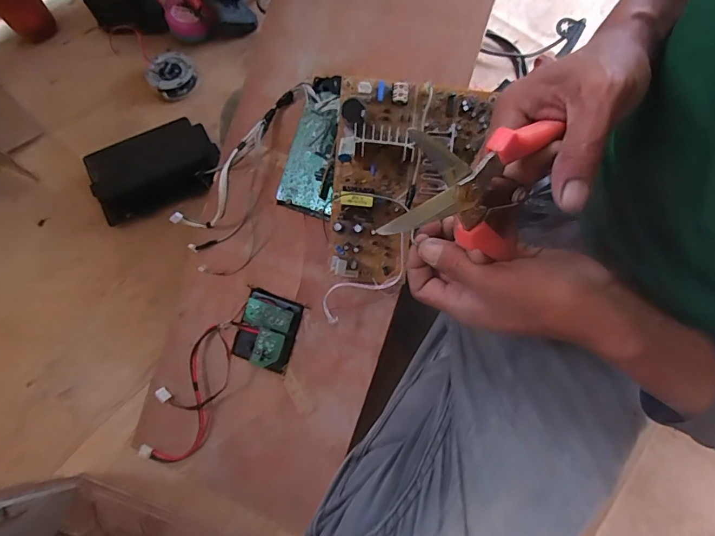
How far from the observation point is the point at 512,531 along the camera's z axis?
11.58 inches

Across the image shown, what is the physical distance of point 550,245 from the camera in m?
0.417

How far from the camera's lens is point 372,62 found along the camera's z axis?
0.470 meters

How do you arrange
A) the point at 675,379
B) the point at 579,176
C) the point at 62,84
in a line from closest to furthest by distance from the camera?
1. the point at 579,176
2. the point at 675,379
3. the point at 62,84

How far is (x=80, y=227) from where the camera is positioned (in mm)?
619

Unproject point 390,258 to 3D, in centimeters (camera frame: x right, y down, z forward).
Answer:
(3.4, -0.9, 42.9)

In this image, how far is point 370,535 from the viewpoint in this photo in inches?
11.54

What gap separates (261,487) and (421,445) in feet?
0.745

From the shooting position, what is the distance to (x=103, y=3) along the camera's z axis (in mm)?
656

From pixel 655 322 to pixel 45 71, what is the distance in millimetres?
869

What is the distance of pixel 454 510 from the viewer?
297 millimetres

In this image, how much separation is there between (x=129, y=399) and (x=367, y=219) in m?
0.379

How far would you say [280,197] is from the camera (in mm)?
477

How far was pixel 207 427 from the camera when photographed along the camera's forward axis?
1.641 ft

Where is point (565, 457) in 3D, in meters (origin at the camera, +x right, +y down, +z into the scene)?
(0.162, 0.148, 0.325)

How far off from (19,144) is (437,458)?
709 mm

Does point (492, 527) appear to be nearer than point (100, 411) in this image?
Yes

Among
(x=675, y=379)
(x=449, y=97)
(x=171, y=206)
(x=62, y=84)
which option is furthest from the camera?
(x=62, y=84)

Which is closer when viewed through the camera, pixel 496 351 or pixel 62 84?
pixel 496 351

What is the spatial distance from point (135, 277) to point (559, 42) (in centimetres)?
72.4

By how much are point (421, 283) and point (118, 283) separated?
0.449 meters

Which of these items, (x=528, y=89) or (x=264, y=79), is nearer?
(x=528, y=89)

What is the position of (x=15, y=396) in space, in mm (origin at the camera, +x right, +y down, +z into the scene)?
(-416, 157, 551)
